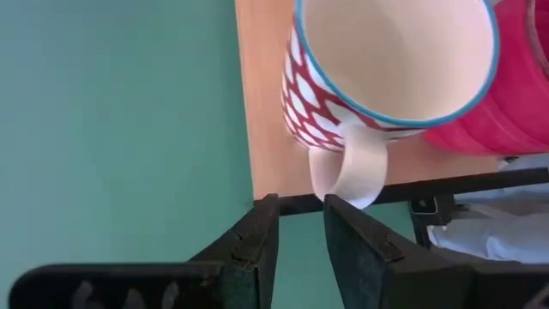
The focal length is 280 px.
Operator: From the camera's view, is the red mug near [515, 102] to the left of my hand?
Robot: No.
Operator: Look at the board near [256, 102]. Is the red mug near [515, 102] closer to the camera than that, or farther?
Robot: Closer.
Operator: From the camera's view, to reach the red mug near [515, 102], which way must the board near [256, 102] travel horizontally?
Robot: Right.
